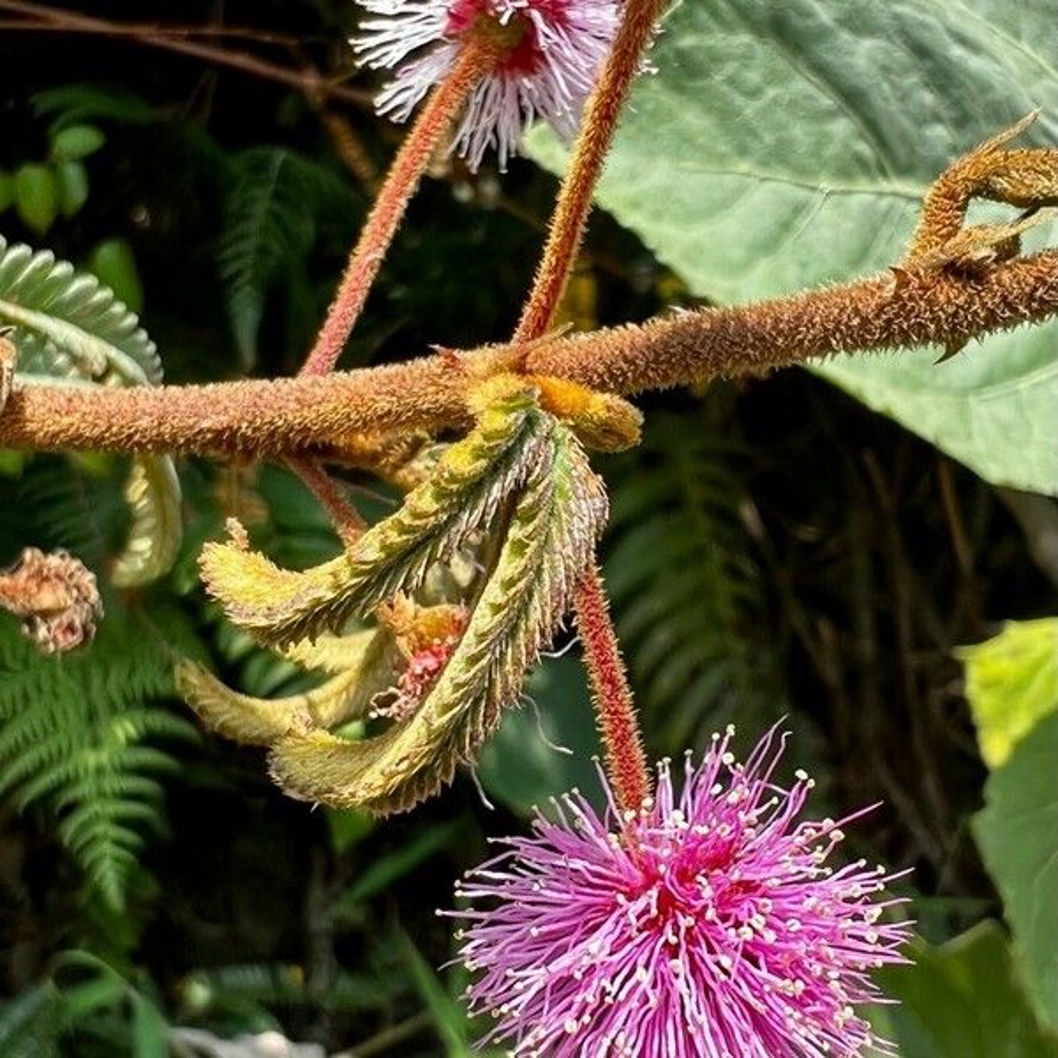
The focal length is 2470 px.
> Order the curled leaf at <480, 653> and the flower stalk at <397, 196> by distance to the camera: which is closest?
the curled leaf
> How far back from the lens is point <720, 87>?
roughly 0.175 m
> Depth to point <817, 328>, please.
roughly 0.133 m
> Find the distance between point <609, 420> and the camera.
roughly 0.128 m
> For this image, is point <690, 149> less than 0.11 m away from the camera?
no
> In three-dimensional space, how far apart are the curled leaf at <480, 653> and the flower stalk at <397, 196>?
roughly 0.040 m
